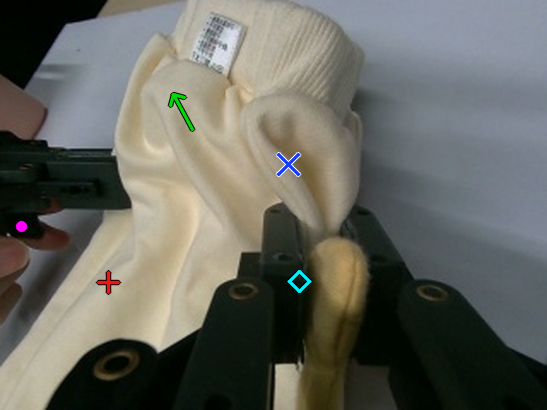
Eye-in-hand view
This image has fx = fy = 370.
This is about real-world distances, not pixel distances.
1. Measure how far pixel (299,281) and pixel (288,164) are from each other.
3.3 centimetres
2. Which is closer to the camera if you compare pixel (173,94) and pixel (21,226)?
Pixel (173,94)
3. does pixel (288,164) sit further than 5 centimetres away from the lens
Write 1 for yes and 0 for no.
1
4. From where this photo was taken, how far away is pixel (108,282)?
16.3 centimetres
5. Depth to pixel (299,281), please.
7.4 centimetres
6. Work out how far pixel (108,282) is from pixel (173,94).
9.5 centimetres
